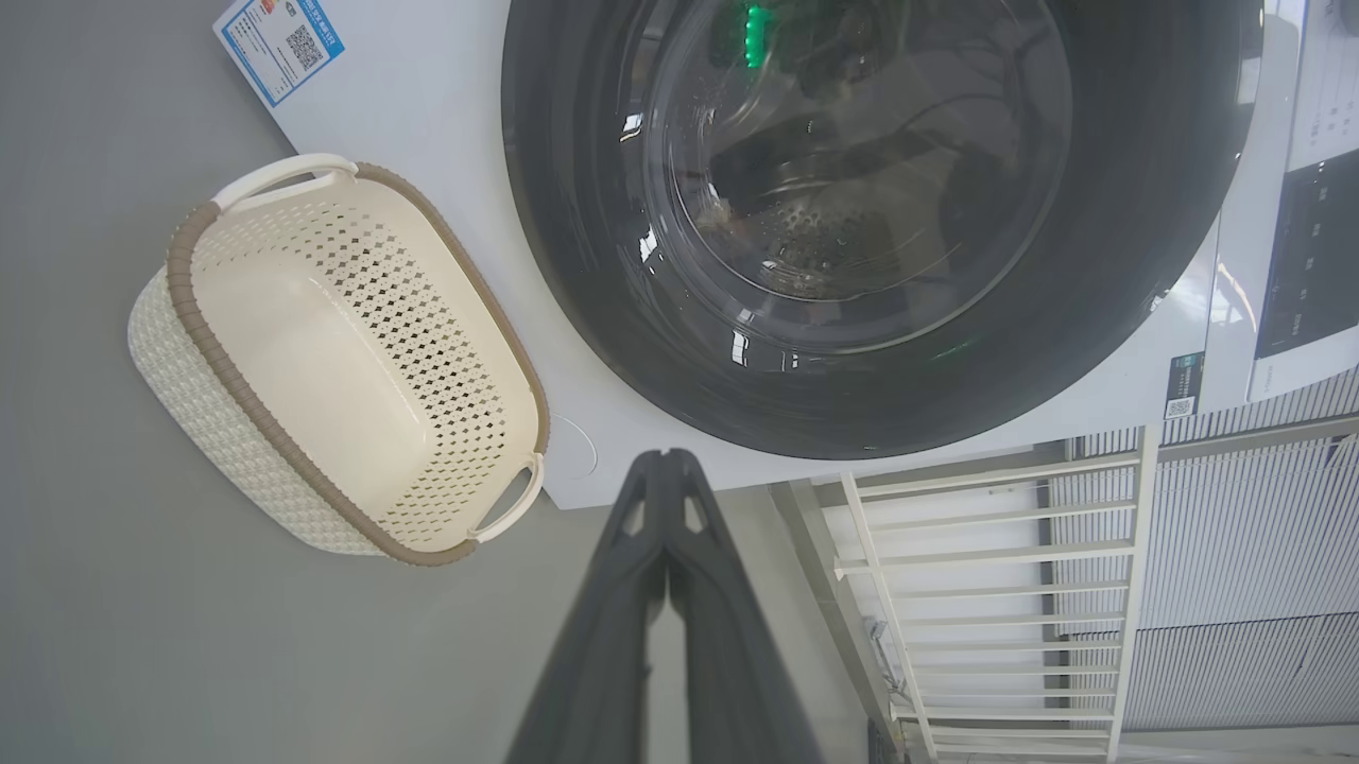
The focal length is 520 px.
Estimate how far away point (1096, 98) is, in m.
0.295
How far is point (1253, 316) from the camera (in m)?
0.349
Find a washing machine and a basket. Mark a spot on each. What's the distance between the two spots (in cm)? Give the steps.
Washing machine: at (879, 235), depth ≈ 40.0 cm
Basket: at (327, 353), depth ≈ 45.2 cm
Difference across the image ≈ 47.3 cm
Depth difference = 45.2 - 40.0 = 5.2 cm
Distance = sqrt(difference across the image^2 + depth difference^2) = sqrt(47.3^2 + 5.2^2) = 47.6 cm
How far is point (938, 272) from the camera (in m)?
0.391
